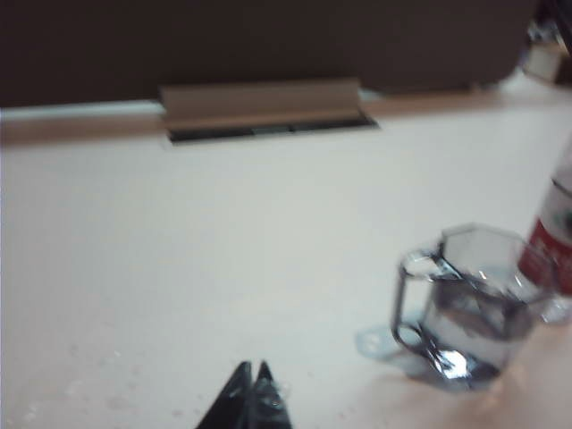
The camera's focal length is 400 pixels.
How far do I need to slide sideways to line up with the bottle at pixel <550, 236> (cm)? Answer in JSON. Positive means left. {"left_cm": -23.0}
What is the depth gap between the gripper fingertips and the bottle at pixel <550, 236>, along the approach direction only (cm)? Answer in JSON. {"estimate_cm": 23.9}
